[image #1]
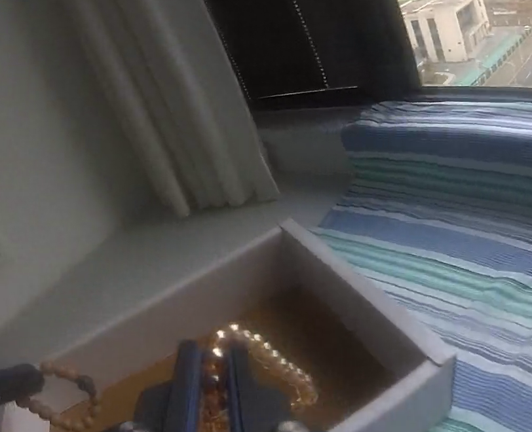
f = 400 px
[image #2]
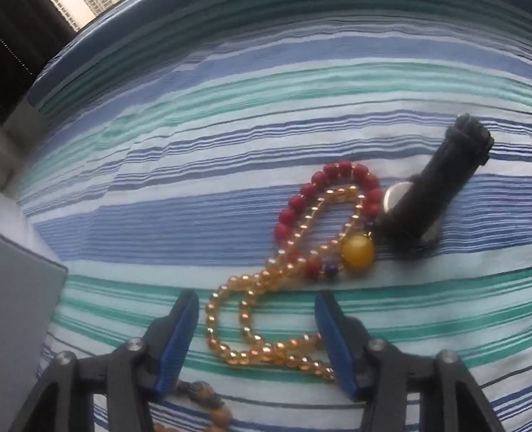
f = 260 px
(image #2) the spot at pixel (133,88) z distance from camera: 0.320 m
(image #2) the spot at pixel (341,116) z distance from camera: 0.181 m
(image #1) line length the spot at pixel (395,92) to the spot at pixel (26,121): 0.818 m
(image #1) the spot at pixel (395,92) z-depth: 0.744 m
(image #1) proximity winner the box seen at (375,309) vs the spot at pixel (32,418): the box seen at (375,309)
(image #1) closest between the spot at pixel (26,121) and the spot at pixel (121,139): the spot at pixel (26,121)
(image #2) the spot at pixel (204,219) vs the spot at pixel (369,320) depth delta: 0.055 m
